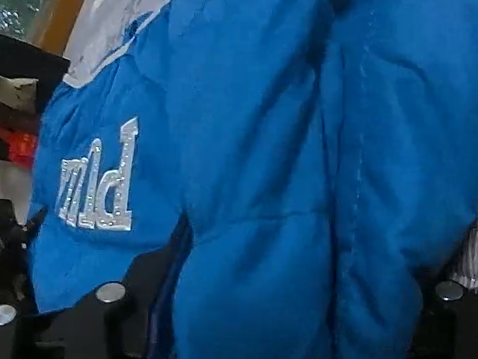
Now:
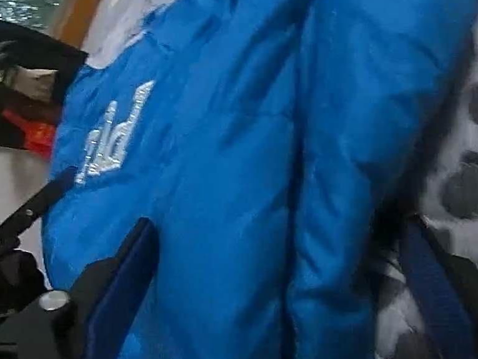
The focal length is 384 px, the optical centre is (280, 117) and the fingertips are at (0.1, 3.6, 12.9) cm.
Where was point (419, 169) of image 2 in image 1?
[471, 226]
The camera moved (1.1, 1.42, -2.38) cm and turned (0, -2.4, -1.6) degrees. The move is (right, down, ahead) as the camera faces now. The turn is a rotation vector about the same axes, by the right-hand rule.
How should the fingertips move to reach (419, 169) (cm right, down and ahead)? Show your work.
Same point in image 1: (471, 226)
Lens distortion: too large to triangulate
Depth by eye ≈ 11.2 cm
Right of the camera ≈ 4.3 cm
Down from the camera ≈ 1.6 cm
Offset = (right, down, depth) − fingertips = (4.3, 1.6, 11.2) − (0.1, 3.6, 12.9) = (4.2, -2.0, -1.7) cm
Between the fingers? no
